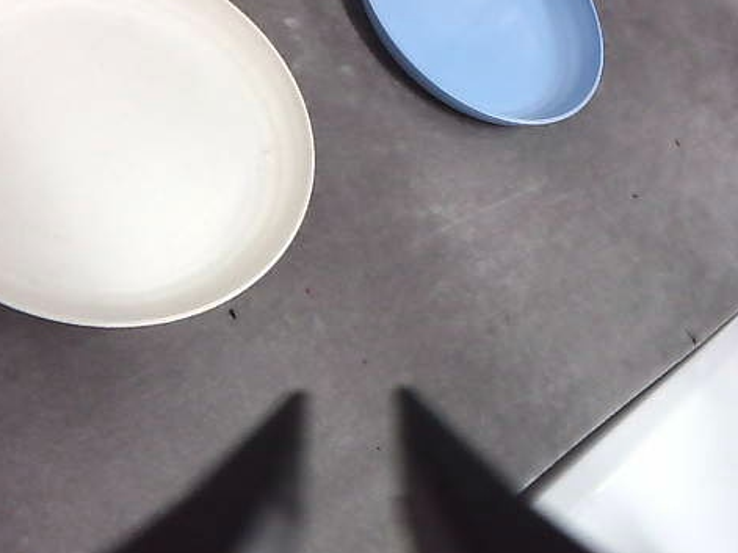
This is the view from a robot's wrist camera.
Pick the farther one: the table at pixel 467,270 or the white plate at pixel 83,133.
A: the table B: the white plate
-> A
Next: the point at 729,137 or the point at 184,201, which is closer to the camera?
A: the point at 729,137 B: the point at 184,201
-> B
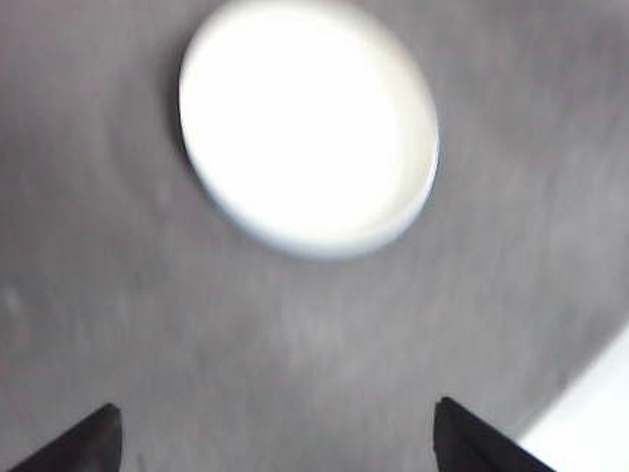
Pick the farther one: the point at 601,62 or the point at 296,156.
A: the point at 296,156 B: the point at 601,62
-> B
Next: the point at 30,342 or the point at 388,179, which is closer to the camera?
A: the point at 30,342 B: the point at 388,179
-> A
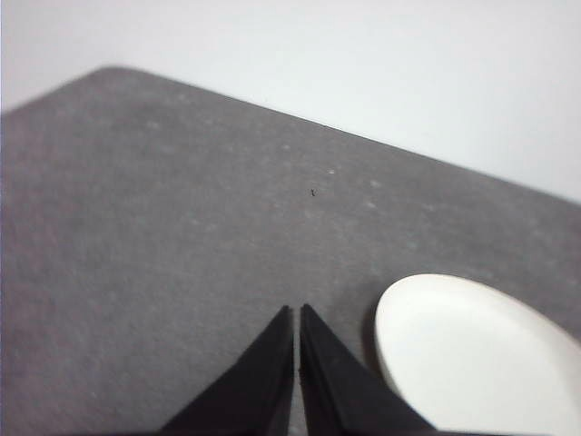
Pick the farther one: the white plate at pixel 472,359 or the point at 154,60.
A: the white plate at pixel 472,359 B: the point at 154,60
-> B
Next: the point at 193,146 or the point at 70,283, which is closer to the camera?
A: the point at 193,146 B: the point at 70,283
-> B
